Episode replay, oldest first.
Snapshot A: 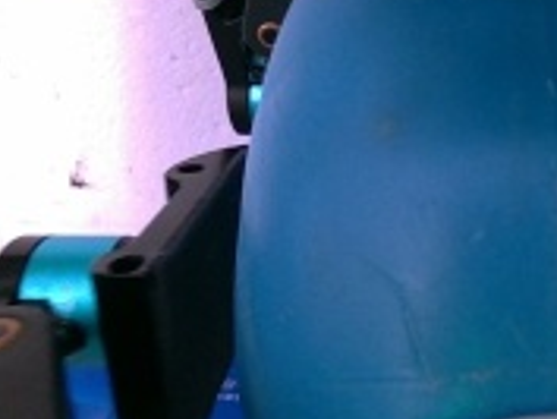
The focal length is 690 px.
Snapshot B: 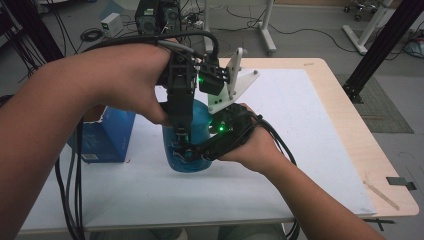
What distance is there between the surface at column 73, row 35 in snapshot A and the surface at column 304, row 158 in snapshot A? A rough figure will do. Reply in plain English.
roughly 261 mm

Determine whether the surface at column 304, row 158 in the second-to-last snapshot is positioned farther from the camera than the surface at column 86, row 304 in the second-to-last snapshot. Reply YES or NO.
NO

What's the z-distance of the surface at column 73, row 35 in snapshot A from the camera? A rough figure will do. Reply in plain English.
Looks like 301 mm.

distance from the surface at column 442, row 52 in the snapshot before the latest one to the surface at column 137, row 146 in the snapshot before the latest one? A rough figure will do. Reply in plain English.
I get 268 mm.

